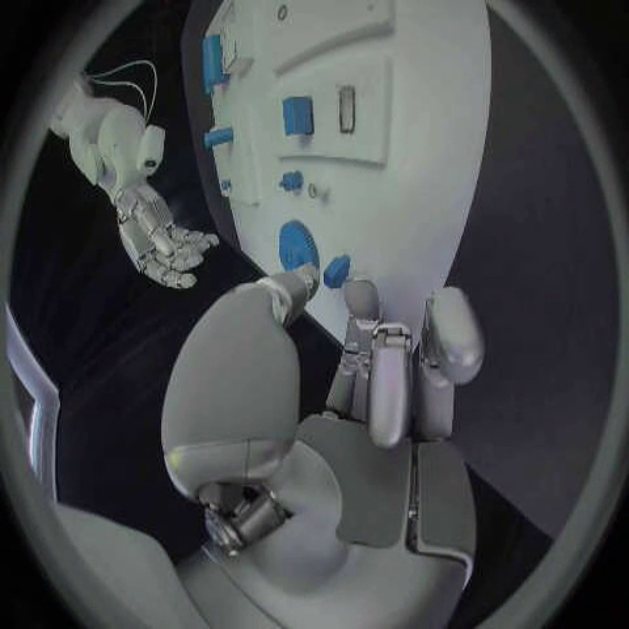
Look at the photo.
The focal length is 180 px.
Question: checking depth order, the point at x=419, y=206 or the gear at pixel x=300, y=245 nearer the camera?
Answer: I'd say the point at x=419, y=206.

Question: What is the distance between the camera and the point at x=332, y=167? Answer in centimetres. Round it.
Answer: I'd say 12 centimetres.

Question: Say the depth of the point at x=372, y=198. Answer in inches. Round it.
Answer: About 5 inches.

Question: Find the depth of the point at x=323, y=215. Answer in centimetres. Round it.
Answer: I'd say 16 centimetres.

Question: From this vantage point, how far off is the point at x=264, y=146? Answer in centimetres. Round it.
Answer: The depth is 16 centimetres.

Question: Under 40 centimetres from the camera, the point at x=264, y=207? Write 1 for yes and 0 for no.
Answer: 1

